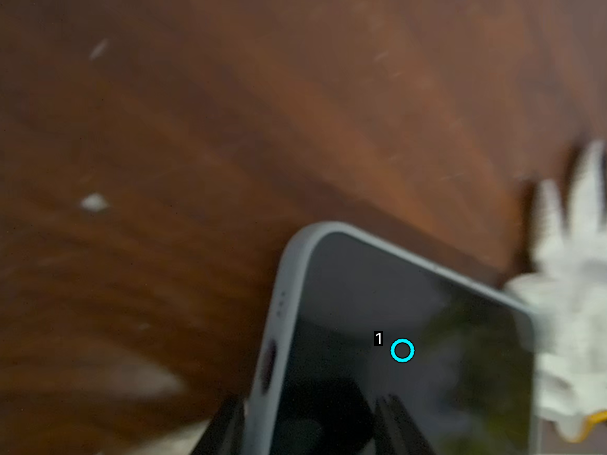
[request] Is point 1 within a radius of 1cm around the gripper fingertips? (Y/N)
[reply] N.
